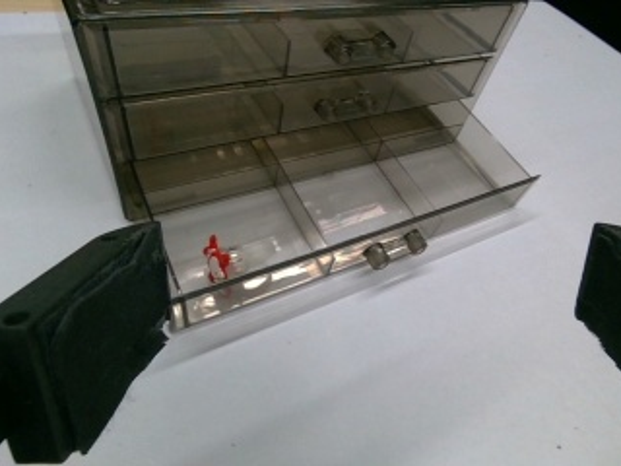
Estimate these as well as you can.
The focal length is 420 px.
Which object lies further away from the lens, the point at [511, 257] or the point at [526, 350]?
a. the point at [526, 350]
b. the point at [511, 257]
b. the point at [511, 257]
Which object lies further away from the lens, the point at [484, 179] or the point at [216, 136]?
a. the point at [484, 179]
b. the point at [216, 136]
a. the point at [484, 179]
Which object lies further away from the lens, the point at [142, 55] or the point at [55, 200]?
a. the point at [142, 55]
b. the point at [55, 200]
b. the point at [55, 200]
Camera distance of the point at [321, 109]?
a. 0.119 m
b. 0.220 m
c. 0.405 m
b. 0.220 m
Calculate the distance from the point at [484, 179] to the point at [511, 257].
a. 0.033 m
b. 0.065 m
c. 0.017 m
b. 0.065 m
